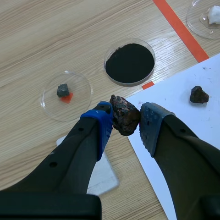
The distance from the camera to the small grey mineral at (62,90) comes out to 29.4 cm.
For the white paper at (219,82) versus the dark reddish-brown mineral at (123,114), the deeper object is the white paper.
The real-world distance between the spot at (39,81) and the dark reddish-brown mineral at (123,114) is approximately 24.6 cm.
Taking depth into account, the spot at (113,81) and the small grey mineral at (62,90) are 8.5 cm apart.
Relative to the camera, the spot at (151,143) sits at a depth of 12.9 cm.
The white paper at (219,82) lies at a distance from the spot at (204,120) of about 6.8 cm.
